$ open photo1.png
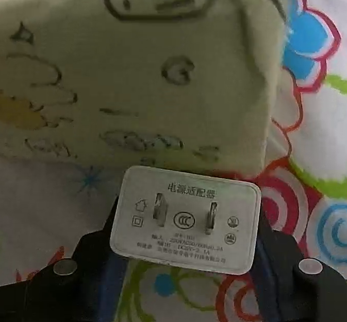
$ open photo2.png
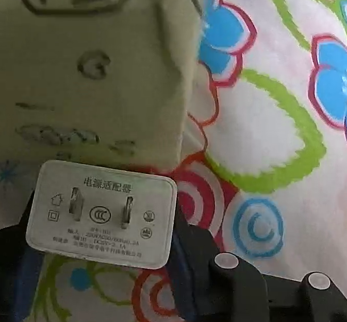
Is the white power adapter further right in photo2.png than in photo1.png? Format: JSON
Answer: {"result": "no"}
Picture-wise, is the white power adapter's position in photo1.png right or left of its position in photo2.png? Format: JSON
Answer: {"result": "right"}
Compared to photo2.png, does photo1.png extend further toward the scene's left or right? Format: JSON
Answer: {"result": "left"}
